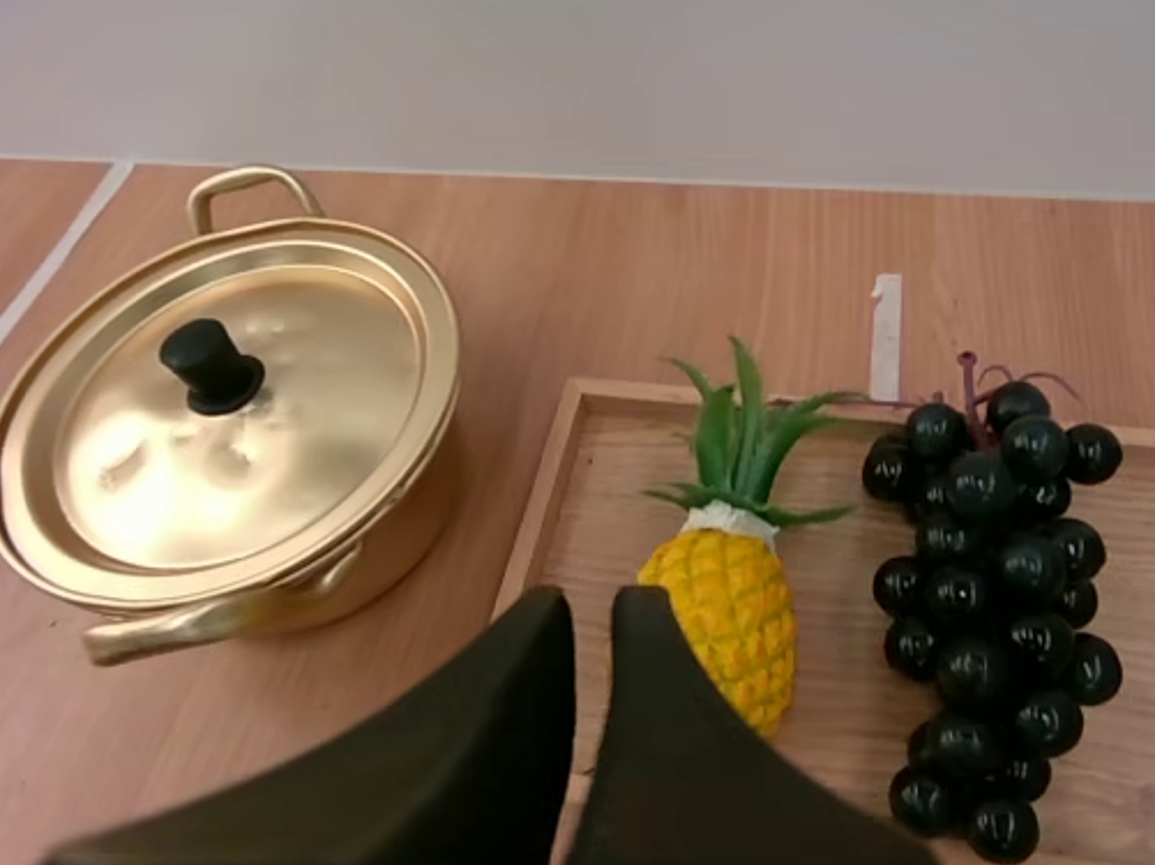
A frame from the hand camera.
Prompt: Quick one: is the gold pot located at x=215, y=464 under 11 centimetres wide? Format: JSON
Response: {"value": false}

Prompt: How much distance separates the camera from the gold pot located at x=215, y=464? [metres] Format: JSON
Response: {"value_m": 0.30}

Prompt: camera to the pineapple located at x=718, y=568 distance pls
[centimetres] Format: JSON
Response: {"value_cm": 27}

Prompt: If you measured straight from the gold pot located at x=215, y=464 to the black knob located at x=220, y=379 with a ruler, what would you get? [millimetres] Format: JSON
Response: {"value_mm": 29}

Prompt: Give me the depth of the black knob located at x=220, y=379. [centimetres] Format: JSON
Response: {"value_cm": 30}

